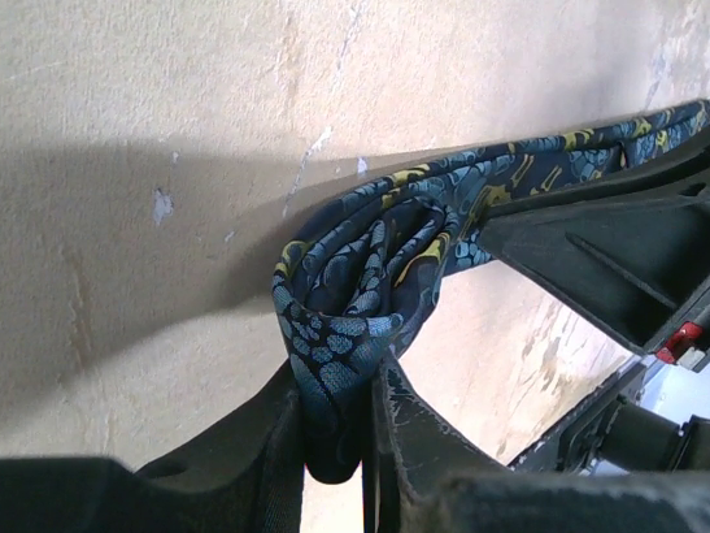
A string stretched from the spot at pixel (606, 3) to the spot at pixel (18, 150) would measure 28 cm.
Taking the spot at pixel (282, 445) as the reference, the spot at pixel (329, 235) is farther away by 6 cm.
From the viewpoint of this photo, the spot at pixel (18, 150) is 11 cm away.
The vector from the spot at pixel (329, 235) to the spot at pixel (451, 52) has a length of 10 cm.
